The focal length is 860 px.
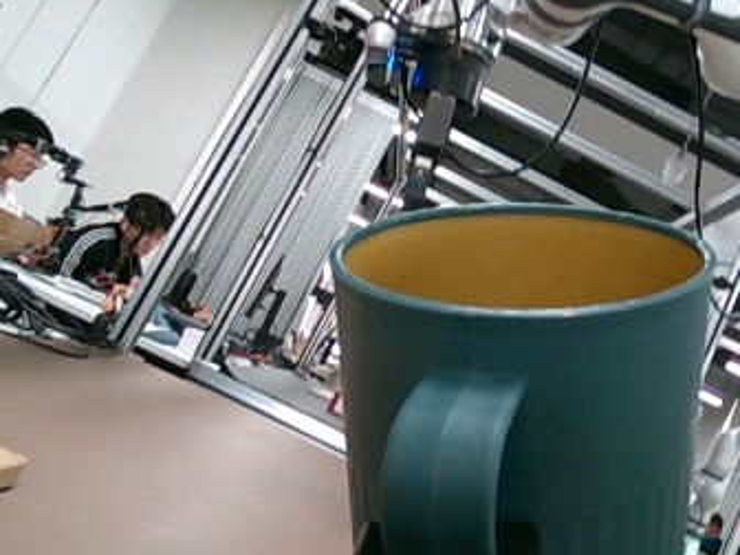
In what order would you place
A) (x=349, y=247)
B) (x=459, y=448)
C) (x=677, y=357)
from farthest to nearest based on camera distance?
(x=349, y=247) > (x=677, y=357) > (x=459, y=448)

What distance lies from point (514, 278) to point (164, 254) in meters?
1.403

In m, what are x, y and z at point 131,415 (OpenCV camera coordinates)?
(-0.263, 0.154, 1.011)

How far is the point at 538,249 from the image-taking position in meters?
0.205

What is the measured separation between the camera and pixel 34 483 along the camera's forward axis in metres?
0.597

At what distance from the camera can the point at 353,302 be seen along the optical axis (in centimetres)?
15.4

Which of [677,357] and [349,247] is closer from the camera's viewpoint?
[677,357]

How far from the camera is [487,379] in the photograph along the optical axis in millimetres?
138

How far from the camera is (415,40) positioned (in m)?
0.817

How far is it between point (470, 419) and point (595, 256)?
84 mm

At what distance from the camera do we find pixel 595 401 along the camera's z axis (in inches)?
5.52

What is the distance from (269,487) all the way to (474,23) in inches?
20.86

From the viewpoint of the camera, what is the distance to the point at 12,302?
1343 millimetres

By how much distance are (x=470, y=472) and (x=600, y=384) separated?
1.22 inches

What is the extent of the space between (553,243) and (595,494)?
0.075m

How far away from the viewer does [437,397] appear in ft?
0.438

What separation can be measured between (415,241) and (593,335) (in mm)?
72

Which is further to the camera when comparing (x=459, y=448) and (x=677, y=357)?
(x=677, y=357)

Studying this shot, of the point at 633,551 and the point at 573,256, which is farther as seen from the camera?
the point at 573,256

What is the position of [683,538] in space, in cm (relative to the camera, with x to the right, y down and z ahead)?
(6.4, 5.4, 16.9)

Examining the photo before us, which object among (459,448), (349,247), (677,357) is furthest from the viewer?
(349,247)

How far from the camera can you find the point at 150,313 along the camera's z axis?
1.571 meters

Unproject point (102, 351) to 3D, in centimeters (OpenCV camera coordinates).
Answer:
(-42.2, 11.7, 145.0)
